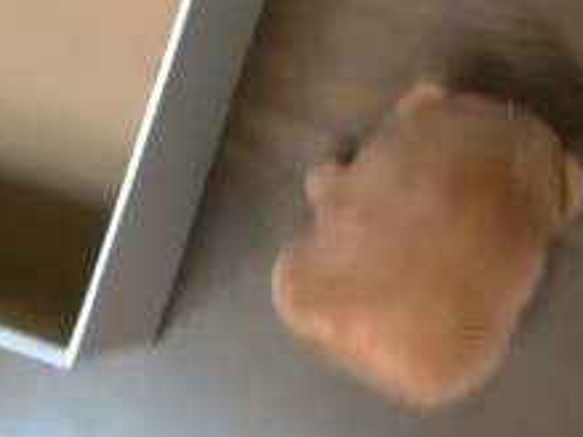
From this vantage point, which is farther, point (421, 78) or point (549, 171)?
point (421, 78)

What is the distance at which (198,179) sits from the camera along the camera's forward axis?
0.349m

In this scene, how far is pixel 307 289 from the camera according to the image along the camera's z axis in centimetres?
28.7

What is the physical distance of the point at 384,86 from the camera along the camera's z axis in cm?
35.9

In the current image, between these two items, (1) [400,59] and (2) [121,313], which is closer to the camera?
(2) [121,313]

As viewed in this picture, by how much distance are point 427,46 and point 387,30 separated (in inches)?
0.68

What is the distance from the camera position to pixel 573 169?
0.301 metres

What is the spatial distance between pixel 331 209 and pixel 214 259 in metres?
0.084

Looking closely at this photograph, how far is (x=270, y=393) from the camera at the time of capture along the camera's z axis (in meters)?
0.351

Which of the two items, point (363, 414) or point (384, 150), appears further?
point (363, 414)

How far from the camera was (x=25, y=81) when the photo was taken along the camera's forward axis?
37.0 cm

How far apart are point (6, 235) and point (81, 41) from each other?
91mm

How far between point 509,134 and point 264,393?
143mm

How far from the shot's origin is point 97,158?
0.363 m

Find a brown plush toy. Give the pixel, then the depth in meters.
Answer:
[429,241], 0.266 meters

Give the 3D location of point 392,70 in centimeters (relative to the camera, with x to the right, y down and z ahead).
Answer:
(3.9, -6.0, 35.9)

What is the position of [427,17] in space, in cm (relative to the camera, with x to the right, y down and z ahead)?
(5.3, -8.1, 36.0)

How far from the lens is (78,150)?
36.4cm
